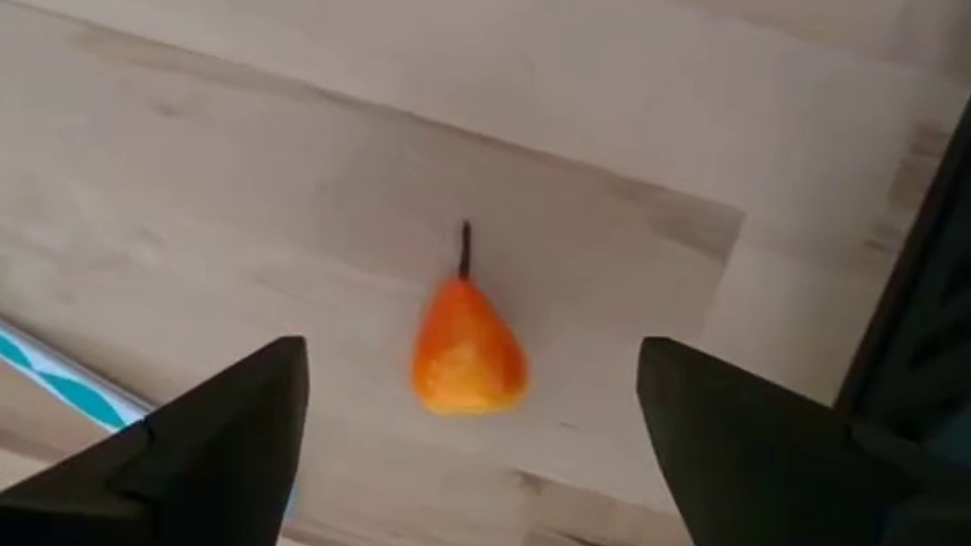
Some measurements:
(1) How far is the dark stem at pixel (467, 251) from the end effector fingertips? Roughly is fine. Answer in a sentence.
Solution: The distance from the fingertips to the dark stem at pixel (467, 251) is 0.08 meters.
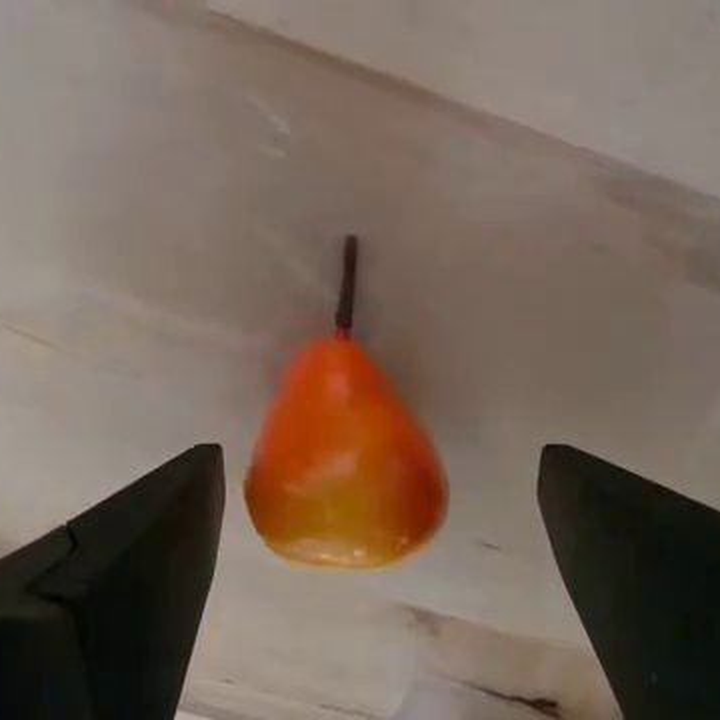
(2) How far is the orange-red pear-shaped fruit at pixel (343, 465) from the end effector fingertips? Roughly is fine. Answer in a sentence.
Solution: The distance from the fingertips to the orange-red pear-shaped fruit at pixel (343, 465) is 0.02 meters.
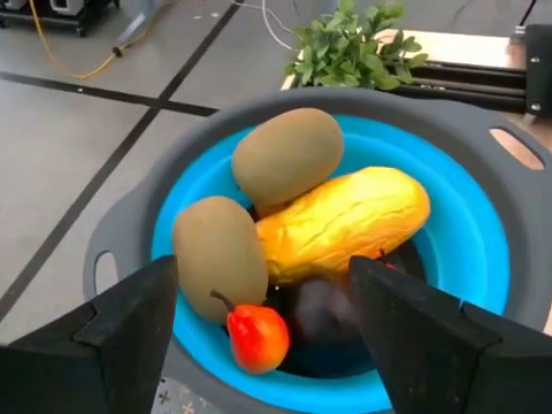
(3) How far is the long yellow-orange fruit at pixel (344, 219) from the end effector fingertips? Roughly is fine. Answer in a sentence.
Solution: The distance from the fingertips to the long yellow-orange fruit at pixel (344, 219) is 0.12 meters.
